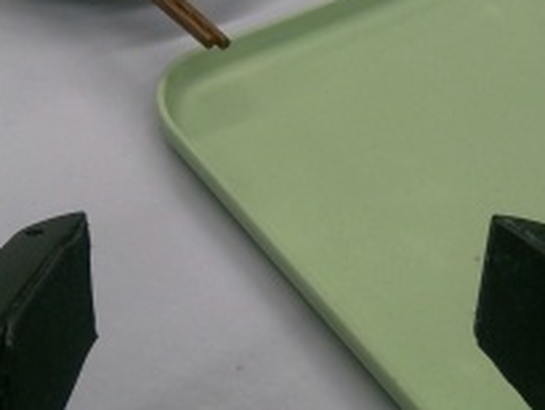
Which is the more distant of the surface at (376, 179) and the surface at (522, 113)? The surface at (522, 113)
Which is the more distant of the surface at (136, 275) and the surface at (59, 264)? The surface at (136, 275)
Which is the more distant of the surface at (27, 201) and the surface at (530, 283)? The surface at (27, 201)
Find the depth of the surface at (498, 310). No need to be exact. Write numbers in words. Ten centimetres
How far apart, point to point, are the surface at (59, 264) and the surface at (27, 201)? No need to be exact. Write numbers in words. Twelve centimetres
